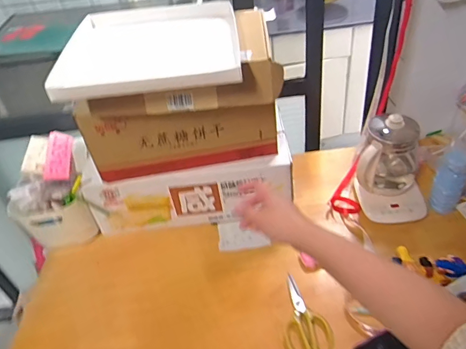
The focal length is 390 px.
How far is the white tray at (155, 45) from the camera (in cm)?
79.8
